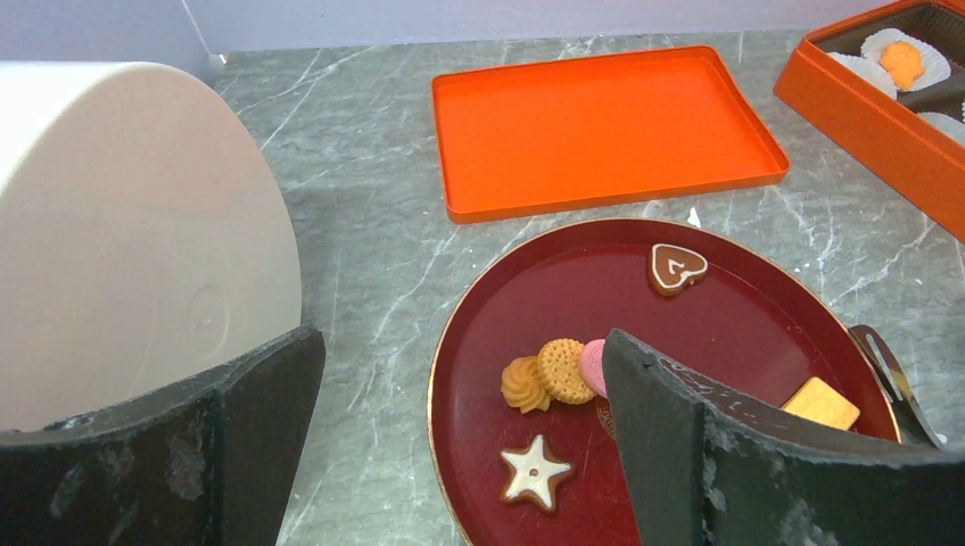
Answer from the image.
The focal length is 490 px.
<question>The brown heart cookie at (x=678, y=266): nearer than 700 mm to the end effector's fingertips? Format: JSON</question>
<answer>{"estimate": true}</answer>
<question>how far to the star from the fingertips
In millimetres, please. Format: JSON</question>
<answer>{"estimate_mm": 200}</answer>
